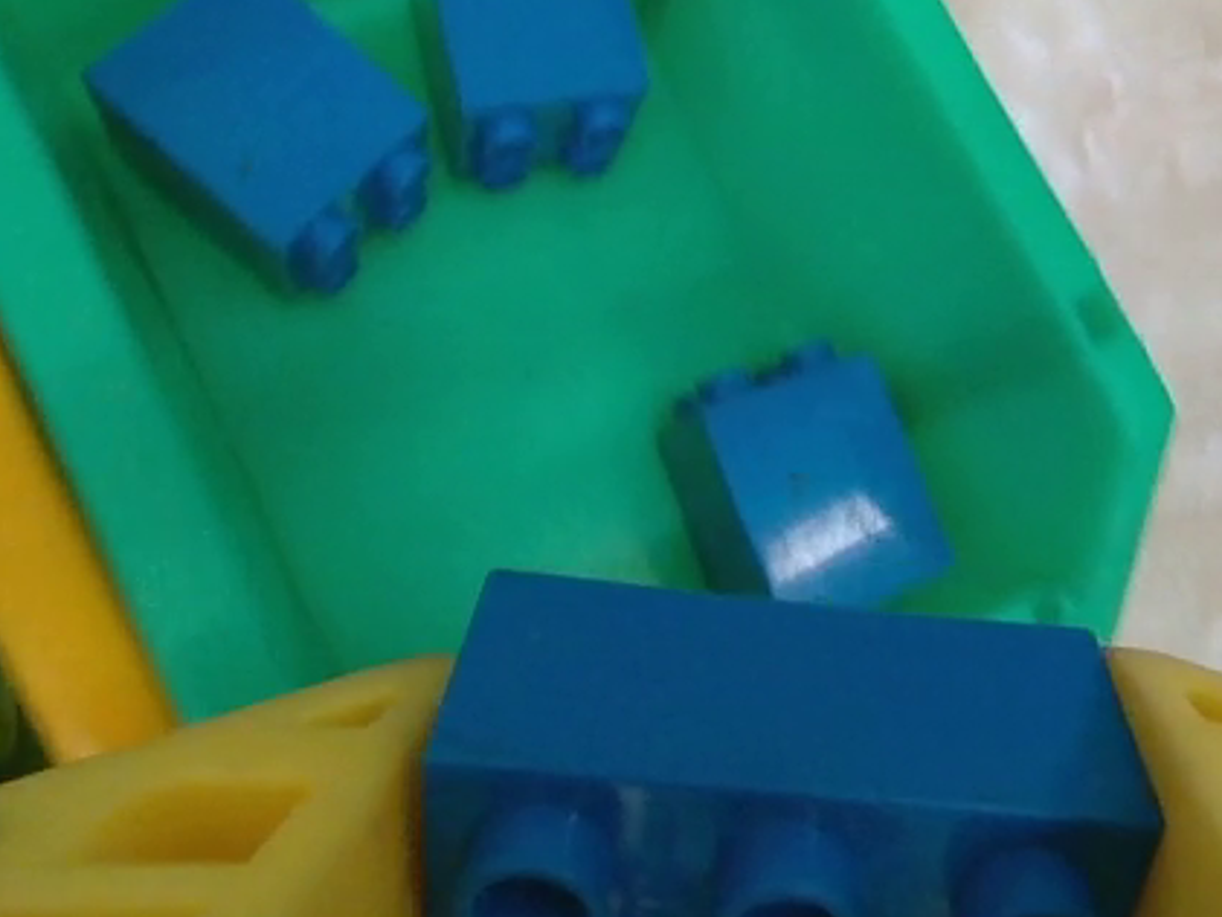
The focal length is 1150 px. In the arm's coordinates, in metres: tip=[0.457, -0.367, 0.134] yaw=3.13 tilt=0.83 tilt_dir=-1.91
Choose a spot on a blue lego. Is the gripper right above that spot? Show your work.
Blue lego: pixel (692, 787)
Where the gripper would land: (777, 713)
Error right in the picture: about -0.013 m
Error up in the picture: about -0.004 m
Picture right, in the arm's axes = (cos(yaw), sin(yaw)) = (cos(3.13), sin(3.13)) = (-1.000, 0.012)
Picture up, in the arm's axes = (-sin(yaw), cos(yaw)) = (-0.012, -1.000)
Move = error right * picture right + error up * picture up = -0.013 * (-1.000, 0.012) + (-0.004) * (-0.012, -1.000) = (0.013, 0.004) m
Target = tip + move = (0.457, -0.367) + (0.013, 0.004) = (0.470, -0.363) m
Length of the move = sqrt(0.013^2 + 0.004^2) = 0.014 m
Lined up (within 0.02 m)? 0.014 < 0.02, so yes
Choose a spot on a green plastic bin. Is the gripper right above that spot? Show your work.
Green plastic bin: pixel (306, 477)
Where the gripper would land: (777, 713)
Error right in the picture: about -0.044 m
Error up in the picture: about 0.032 m
Picture right, in the arm's axes = (cos(yaw), sin(yaw)) = (cos(3.13), sin(3.13)) = (-1.000, 0.012)
Picture up, in the arm's axes = (-sin(yaw), cos(yaw)) = (-0.012, -1.000)
Move = error right * picture right + error up * picture up = -0.044 * (-1.000, 0.012) + 0.032 * (-0.012, -1.000) = (0.044, -0.033) m
Target = tip + move = (0.457, -0.367) + (0.044, -0.033) = (0.501, -0.400) m
Length of the move = sqrt(0.044^2 + (-0.033)^2) = 0.055 m
Lined up (within 0.02 m)? 0.055 >= 0.02, so no
